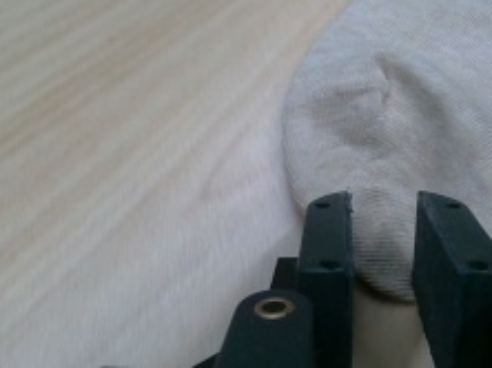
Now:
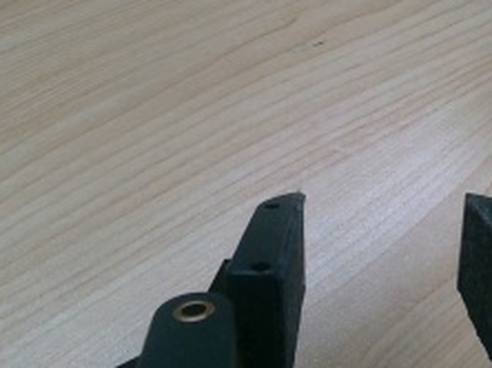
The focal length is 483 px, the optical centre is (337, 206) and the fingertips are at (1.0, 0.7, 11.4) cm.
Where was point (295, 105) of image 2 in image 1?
out of view
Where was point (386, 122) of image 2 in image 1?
[95, 75]
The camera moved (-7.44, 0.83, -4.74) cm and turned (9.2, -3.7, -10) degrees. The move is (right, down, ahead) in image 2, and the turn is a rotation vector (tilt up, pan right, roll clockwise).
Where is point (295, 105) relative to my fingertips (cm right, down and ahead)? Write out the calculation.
Match in image 1: out of view, so can't triangulate
Depth by eye ≈ 19.6 cm
Right of the camera = (x − centre x) × depth / focal length = (295 − 337) × 19.6 / 483 = -1.7 cm
Down from the camera = (y − centre y) × depth / focal length = (105 − 206) × 19.6 / 483 = -4.1 cm
Offset = (right, down, depth) − fingertips = (-1.7, -4.1, 19.6) − (1.0, 0.7, 11.4) = (-2.7, -4.8, 8.2) cm
Between the fingers? no
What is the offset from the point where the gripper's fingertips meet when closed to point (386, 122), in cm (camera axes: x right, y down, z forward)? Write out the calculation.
Match in image 1: (95, 75)
Lens distortion: small
Without the rotation = (95, 75) rotated by (-9.2, 3.7, 10) degrees = (158, 123)
Parallax in x = 158 − 386 = -228 px
Pixels from centre = 158 − 337 = -179 px
Depth = (focal length × move right − pixels from centre × move ahead) / parallax = (483 × (-7.44) − (-179) × (-4.74)) / (-228) = (-3593.52 − 848.46) / (-228) = -4441.98 / (-228) = 19.5 cm
Right of the camera = (x − centre x) × depth / focal length = (386 − 337) × 19.5 / 483 = 2.0 cm
Down from the camera = (y − centre y) × depth / focal length = (122 − 206) × 19.5 / 483 = -3.4 cm
Offset = (right, down, depth) − fingertips = (2.0, -3.4, 19.5) − (1.0, 0.7, 11.4) = (1.0, -4.1, 8.1) cm
Between the fingers? no
